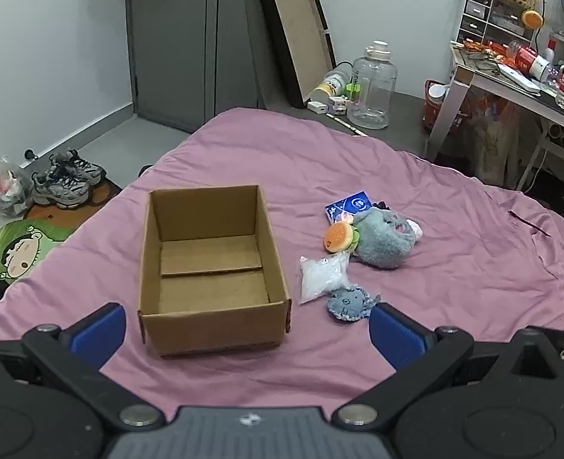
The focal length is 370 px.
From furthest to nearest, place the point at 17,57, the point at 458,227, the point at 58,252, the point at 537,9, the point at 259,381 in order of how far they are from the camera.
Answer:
the point at 17,57
the point at 537,9
the point at 458,227
the point at 58,252
the point at 259,381

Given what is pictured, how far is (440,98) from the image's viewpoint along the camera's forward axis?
0.893 m

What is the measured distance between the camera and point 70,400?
0.185 feet

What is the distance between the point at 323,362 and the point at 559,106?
2.439 ft

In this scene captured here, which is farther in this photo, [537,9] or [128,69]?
[128,69]

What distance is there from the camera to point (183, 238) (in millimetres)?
554

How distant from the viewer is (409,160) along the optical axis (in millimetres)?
778

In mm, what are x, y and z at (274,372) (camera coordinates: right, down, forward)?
(-6, 166, 411)

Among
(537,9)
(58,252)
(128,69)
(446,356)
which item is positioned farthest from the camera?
(128,69)

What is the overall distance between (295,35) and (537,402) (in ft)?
3.765

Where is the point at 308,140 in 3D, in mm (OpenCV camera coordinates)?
(59, -192, 793)

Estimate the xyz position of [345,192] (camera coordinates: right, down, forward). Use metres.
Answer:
(0.117, -0.067, 0.679)

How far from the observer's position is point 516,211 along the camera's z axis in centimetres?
68.4

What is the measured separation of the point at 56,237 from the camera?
1.124 m

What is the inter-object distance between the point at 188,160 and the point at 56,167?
0.829m

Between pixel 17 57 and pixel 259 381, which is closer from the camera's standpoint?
pixel 259 381

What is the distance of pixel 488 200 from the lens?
0.701m

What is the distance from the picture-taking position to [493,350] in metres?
0.083

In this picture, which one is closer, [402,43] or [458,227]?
[458,227]

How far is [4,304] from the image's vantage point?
0.417 meters

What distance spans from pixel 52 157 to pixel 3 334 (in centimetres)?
110.9

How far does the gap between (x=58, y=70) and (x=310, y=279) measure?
1.441 meters

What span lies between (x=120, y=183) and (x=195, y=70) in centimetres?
60.1
